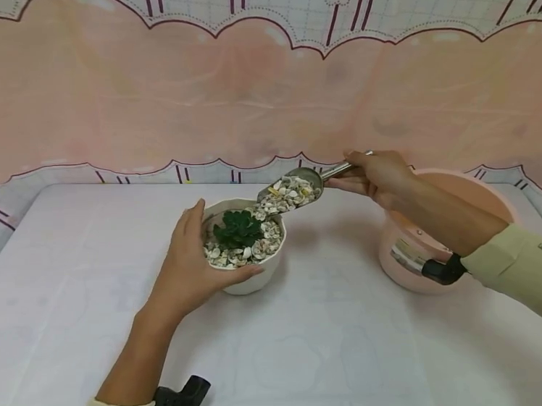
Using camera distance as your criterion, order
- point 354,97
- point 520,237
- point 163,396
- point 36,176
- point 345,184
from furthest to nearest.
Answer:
1. point 36,176
2. point 354,97
3. point 345,184
4. point 163,396
5. point 520,237

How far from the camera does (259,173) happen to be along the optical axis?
2.333 ft

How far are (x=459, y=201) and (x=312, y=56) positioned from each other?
11.83 inches

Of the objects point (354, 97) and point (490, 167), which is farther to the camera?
point (490, 167)

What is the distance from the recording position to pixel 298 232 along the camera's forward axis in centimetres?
64.8

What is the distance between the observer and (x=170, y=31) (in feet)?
1.511

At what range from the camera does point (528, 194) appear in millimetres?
703

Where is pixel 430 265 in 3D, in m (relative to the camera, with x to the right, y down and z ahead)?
(0.203, 0.088, 0.426)

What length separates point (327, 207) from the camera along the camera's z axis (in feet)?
2.245

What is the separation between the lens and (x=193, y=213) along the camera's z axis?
1.578 feet

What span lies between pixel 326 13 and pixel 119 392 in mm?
532

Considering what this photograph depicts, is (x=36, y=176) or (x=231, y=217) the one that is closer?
(x=231, y=217)

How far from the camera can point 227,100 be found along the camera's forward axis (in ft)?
1.831

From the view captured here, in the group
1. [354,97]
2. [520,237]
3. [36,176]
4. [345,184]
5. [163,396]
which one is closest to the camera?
[520,237]

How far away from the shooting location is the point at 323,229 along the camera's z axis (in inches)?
25.55

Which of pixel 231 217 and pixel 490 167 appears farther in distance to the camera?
pixel 490 167

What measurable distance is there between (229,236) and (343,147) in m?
0.306

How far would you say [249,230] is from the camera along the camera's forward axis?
0.492m

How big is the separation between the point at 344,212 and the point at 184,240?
0.341 meters

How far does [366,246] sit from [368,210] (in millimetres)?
93

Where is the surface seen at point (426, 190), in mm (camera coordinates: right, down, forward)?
(181, -15, 387)

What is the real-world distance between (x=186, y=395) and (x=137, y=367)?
0.077m

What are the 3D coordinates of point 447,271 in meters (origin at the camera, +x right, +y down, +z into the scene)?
(0.213, 0.091, 0.402)
